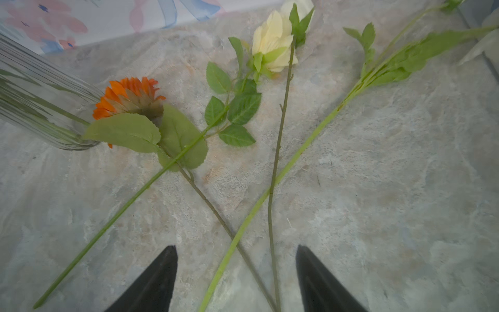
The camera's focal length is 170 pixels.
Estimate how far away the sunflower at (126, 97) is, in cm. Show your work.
Physical size ~ 8.9 cm
Opposite edges: (101, 98), (165, 97)
Size in the image = sqrt((165 - 101)**2 + (98 - 97)**2) = 64 px
Distance = focal length * physical size / size in the image = 170 * 8.9 / 64 = 23.6 cm
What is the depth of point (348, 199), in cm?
21.0
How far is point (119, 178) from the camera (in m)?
0.27
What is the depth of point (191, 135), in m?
0.26
